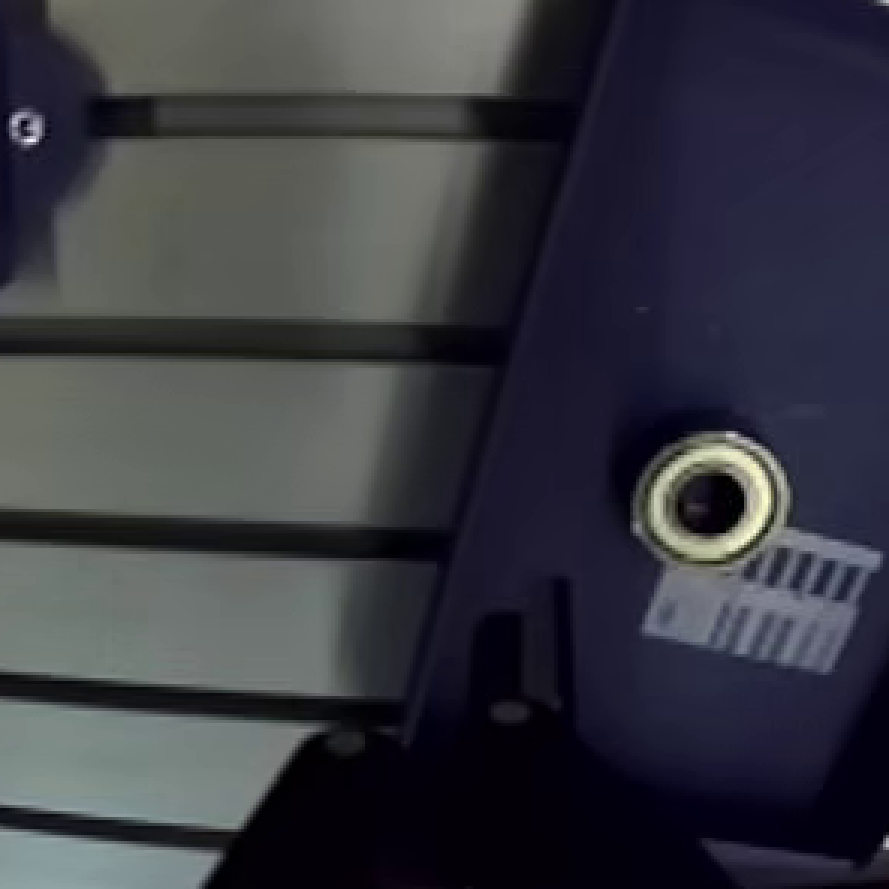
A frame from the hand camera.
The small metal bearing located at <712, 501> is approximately 1.3 in in width.
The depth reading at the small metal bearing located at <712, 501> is 10.1 in.
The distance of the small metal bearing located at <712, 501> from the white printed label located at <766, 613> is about 1.4 in.
